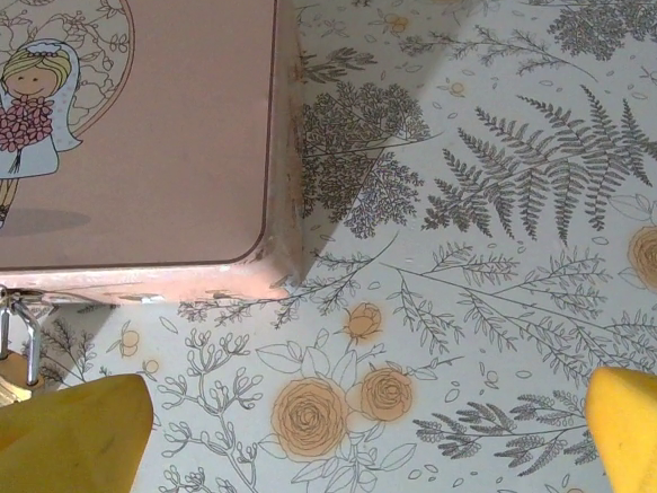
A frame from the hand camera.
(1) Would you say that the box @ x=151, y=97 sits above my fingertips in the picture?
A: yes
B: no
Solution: A
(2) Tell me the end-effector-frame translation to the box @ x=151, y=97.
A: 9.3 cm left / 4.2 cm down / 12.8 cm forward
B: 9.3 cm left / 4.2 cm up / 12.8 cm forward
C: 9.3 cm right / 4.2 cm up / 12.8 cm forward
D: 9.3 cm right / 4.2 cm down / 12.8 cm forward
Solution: B
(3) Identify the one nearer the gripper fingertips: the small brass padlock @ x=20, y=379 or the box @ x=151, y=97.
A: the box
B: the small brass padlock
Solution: A
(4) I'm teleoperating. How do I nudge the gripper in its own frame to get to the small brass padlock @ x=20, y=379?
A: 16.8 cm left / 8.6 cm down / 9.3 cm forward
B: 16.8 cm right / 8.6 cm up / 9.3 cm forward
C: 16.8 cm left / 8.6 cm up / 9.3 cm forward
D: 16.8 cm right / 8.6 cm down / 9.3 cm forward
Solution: A
